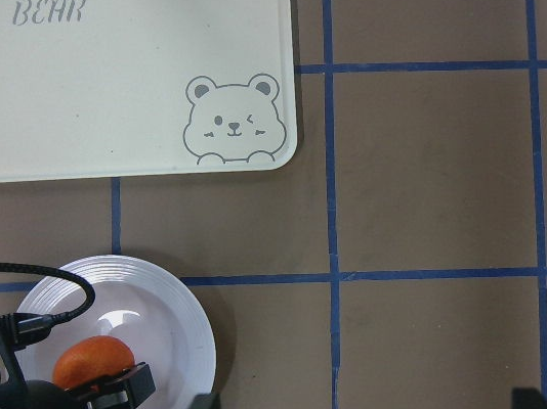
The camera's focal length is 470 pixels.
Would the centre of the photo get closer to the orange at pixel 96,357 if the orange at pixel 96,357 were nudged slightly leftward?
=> no
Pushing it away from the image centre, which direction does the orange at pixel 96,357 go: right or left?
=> left
